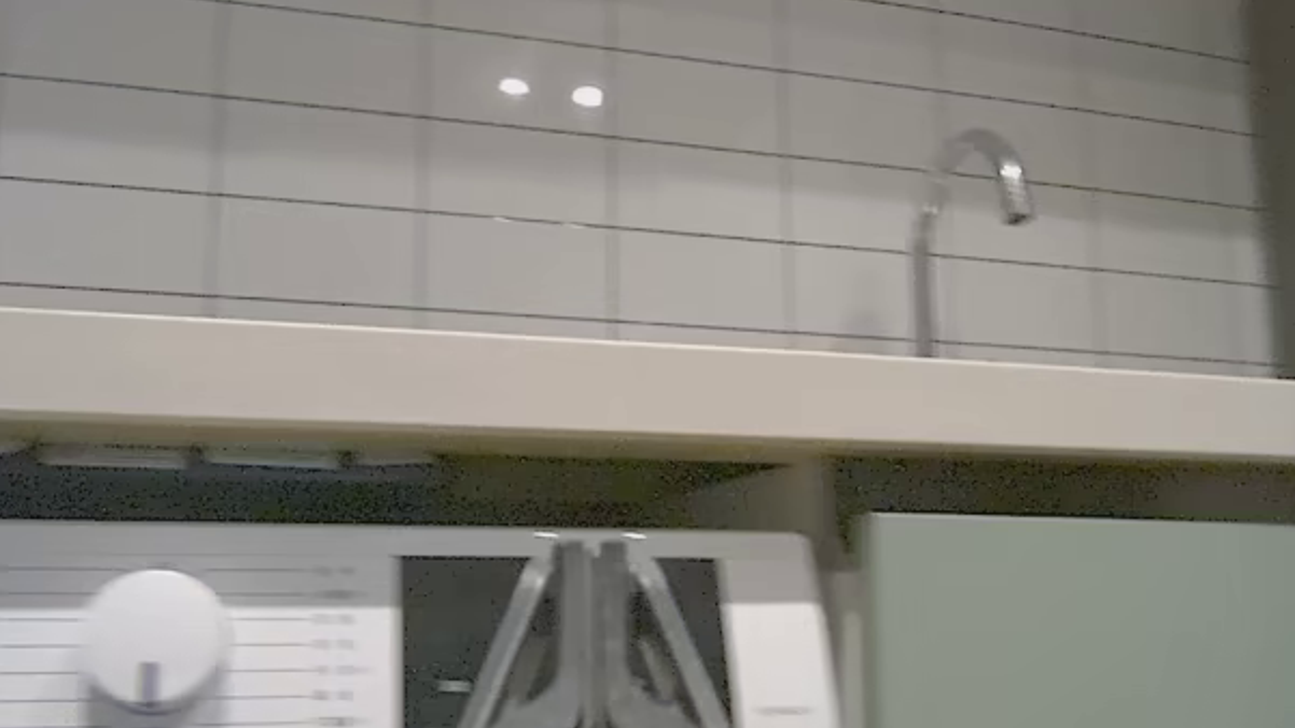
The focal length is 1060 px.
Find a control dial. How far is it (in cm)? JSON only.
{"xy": [149, 660], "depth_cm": 39.6}
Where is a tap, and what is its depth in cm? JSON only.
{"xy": [972, 143], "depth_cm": 101.0}
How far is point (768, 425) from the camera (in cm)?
43.5
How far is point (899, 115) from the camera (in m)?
1.011
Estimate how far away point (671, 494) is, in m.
0.528
